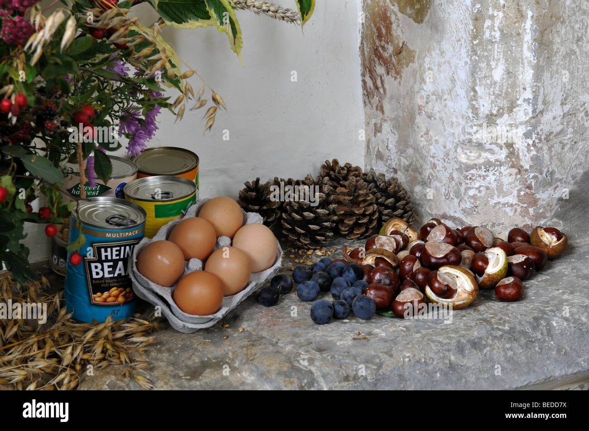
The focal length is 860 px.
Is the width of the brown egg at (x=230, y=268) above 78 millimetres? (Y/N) N.
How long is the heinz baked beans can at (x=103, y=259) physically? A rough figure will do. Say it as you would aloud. One hundred twenty-three millimetres.
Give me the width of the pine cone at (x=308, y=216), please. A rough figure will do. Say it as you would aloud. Sixty-four millimetres.
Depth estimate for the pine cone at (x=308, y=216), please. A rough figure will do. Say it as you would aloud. One thousand forty millimetres.
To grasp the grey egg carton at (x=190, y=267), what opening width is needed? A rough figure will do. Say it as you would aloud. One hundred ten millimetres.
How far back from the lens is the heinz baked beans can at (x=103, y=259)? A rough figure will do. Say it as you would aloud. Eight hundred twenty-two millimetres.
